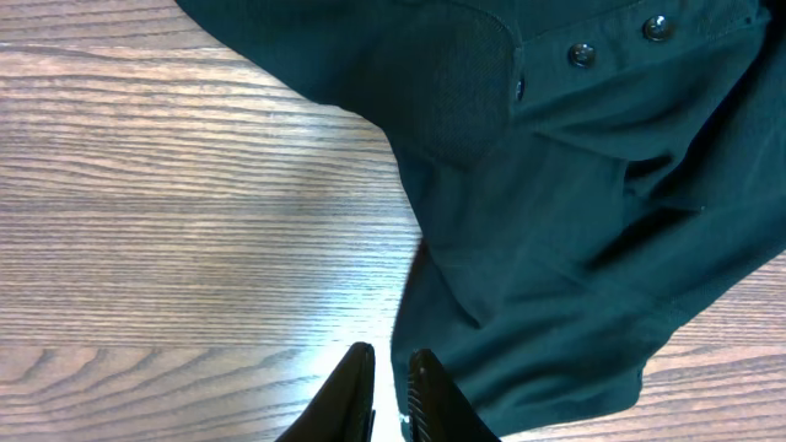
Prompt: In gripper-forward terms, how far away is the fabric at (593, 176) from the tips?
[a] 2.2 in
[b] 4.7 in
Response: b

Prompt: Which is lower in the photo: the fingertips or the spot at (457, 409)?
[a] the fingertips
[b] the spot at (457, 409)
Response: b

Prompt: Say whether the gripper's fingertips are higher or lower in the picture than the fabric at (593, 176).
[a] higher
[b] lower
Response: b

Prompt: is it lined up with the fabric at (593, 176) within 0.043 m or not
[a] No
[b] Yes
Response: a

